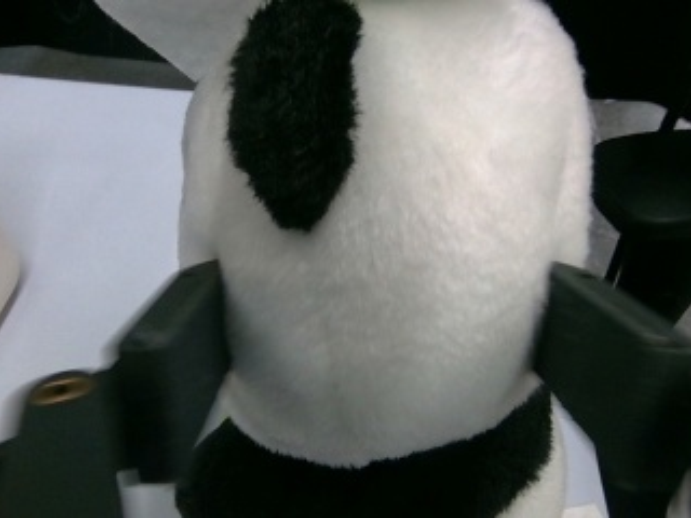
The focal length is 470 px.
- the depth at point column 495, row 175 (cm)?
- 7.6 centimetres
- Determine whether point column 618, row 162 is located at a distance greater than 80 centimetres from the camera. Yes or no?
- no
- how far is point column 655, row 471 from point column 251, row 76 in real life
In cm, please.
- 8.8 centimetres
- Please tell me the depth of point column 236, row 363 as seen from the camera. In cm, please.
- 8.8 centimetres
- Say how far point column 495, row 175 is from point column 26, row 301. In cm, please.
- 30.5 centimetres
